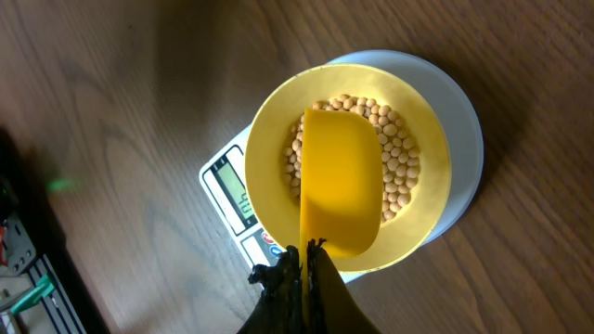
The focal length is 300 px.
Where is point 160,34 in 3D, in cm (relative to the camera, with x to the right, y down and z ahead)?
(-13.8, -13.5, 30.9)

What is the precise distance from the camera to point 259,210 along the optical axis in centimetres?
19.1

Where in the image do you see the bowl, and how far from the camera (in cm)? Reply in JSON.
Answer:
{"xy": [427, 199], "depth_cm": 17.2}

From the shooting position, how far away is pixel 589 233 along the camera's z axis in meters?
0.196

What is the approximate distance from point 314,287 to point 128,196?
0.336m

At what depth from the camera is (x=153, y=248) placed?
1.106ft

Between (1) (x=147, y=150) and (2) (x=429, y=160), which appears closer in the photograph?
(2) (x=429, y=160)

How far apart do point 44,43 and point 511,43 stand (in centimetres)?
49.9

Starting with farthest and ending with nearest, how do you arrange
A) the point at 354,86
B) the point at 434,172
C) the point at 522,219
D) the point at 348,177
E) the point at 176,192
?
the point at 176,192 → the point at 522,219 → the point at 354,86 → the point at 434,172 → the point at 348,177

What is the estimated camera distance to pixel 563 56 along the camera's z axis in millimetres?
194

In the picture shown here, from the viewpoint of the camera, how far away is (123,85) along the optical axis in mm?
333

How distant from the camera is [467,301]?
0.226 meters

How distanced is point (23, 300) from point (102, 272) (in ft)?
0.339

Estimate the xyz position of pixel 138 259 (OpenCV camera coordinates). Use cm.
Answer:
(-18.0, 10.9, 34.7)

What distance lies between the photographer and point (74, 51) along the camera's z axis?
0.357m

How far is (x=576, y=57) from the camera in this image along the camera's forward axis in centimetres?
19.1

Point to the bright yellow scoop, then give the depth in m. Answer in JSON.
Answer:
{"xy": [341, 181], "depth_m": 0.112}

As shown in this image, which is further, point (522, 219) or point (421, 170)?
point (522, 219)

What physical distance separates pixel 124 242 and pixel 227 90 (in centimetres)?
22.3
